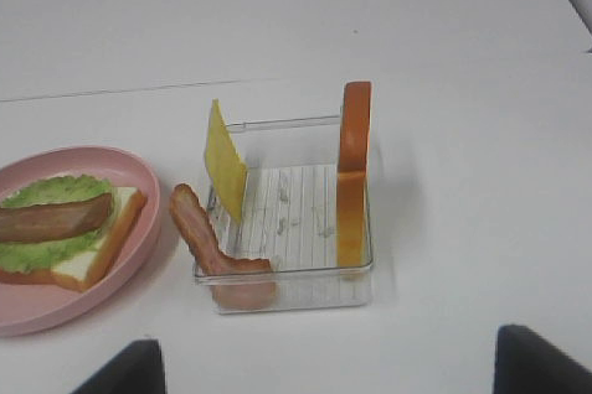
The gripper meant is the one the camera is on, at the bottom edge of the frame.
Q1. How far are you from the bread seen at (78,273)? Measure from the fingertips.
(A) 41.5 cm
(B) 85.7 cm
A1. A

